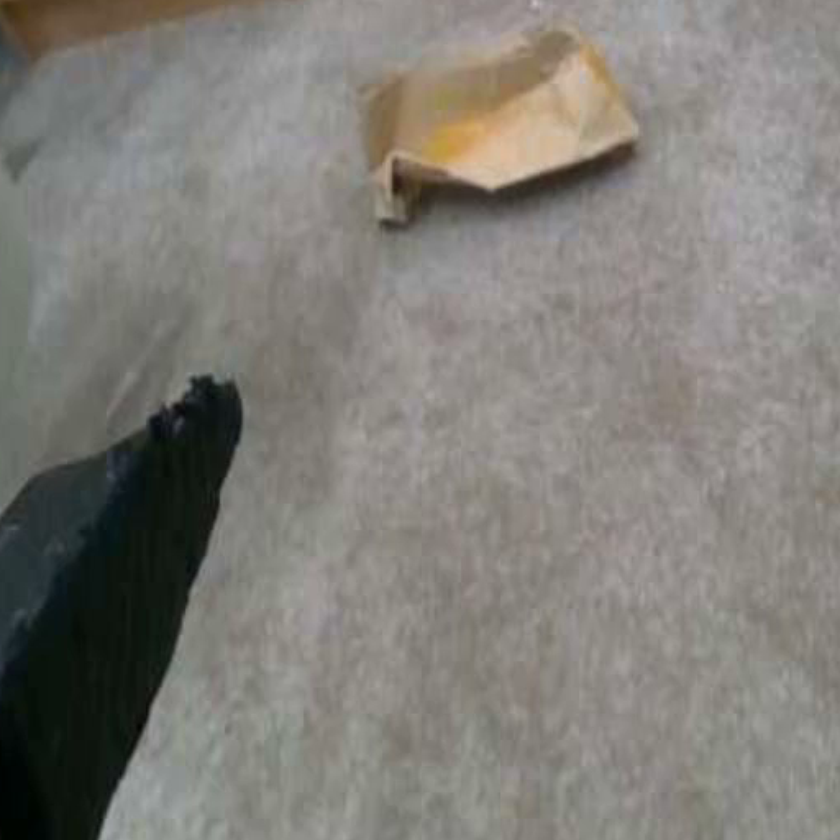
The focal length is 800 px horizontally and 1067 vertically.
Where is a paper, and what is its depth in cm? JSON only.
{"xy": [519, 110], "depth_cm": 48.9}
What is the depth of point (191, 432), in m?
0.11
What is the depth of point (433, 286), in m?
0.50
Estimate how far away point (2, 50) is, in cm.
98.2
